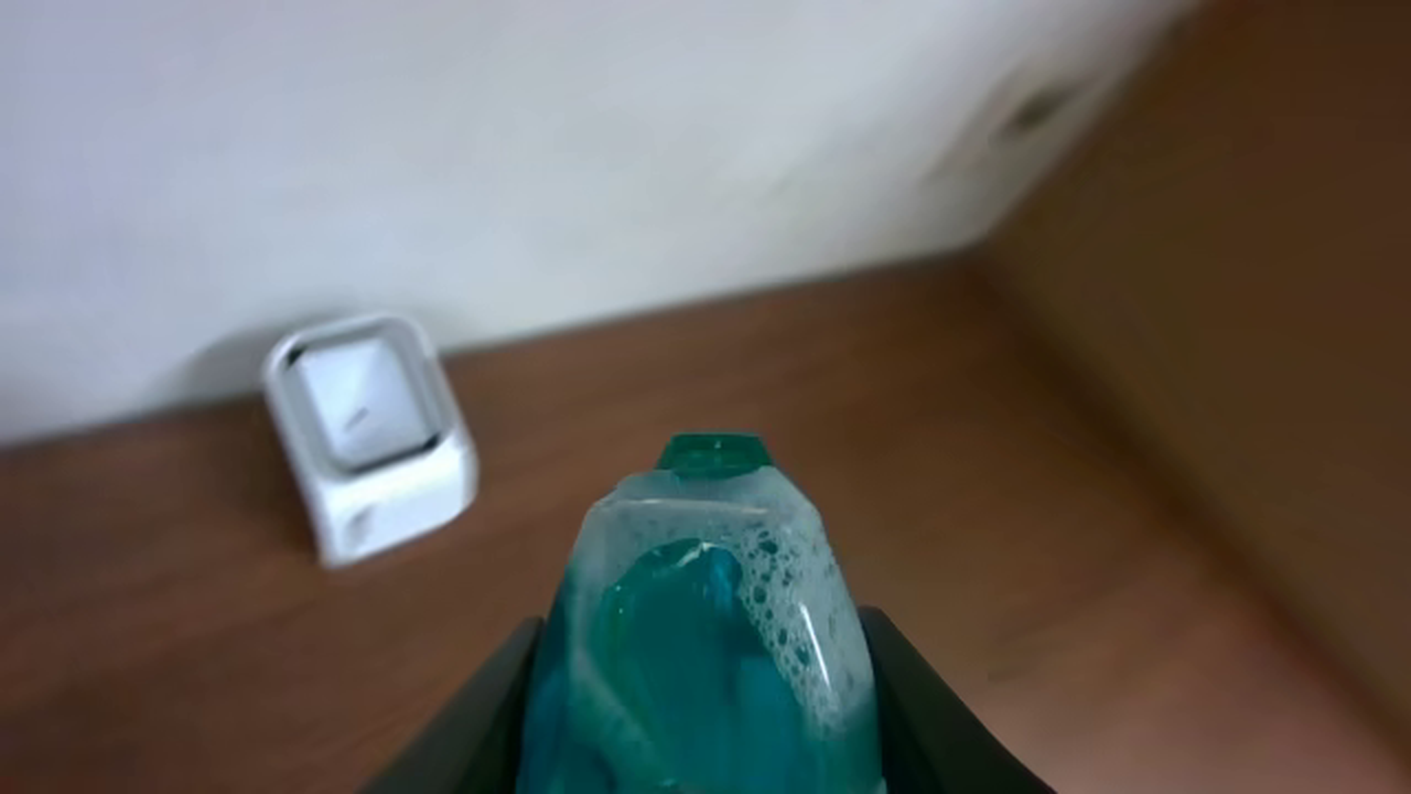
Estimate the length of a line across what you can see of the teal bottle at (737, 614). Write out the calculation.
True size: about 3.0 cm
Edges: (552, 614), (854, 614)
Size in the image = 854 - 552 = 302 px
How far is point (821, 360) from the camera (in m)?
0.702
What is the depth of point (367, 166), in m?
0.389
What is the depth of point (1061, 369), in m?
0.858
